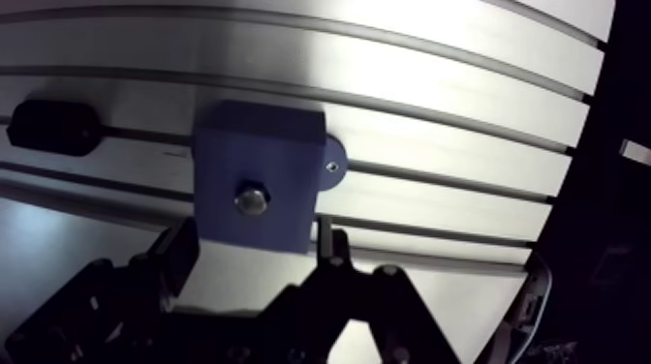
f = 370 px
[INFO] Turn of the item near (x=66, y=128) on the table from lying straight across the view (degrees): 10
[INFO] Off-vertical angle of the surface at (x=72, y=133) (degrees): 78
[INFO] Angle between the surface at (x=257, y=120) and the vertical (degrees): 0
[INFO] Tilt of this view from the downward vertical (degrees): 26
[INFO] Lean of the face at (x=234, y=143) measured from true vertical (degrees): 85
